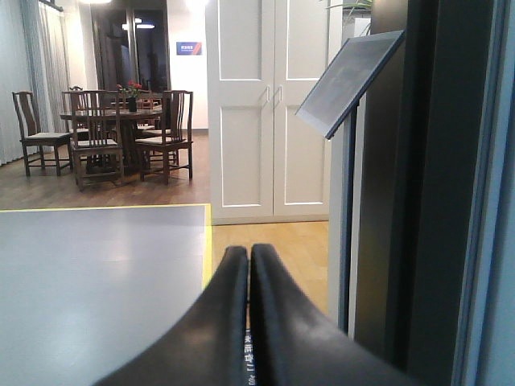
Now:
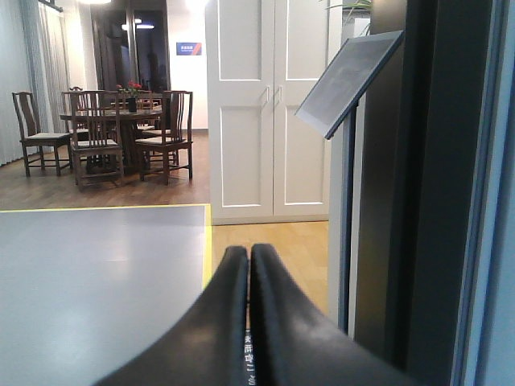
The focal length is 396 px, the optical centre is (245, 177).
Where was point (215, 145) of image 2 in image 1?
[215, 145]
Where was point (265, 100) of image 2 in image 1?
[265, 99]
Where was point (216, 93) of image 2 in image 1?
[216, 93]
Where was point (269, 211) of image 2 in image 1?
[269, 211]
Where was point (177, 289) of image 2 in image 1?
[177, 289]
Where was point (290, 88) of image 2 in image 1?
[291, 88]
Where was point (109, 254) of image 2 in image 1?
[108, 254]
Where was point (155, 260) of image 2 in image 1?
[155, 260]
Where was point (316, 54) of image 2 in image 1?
[316, 54]
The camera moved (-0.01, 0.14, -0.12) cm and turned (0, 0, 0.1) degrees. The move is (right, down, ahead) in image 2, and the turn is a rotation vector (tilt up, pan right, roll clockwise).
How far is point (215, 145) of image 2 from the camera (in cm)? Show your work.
Match in image 1: (215, 145)
Lens distortion: small
Without the rotation = (215, 145) rotated by (0, 0, -0.1) degrees = (215, 145)
Shift in x = 215 − 215 = 0 px, too small to triangulate
Depth ≈ 253.9 cm
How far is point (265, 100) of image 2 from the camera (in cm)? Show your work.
Match in image 1: (265, 99)
Lens distortion: small
Without the rotation = (265, 99) rotated by (0, 0, -0.1) degrees = (265, 99)
Shift in y = 99 − 100 = -1 px, too small to triangulate
Depth ≈ 249.7 cm
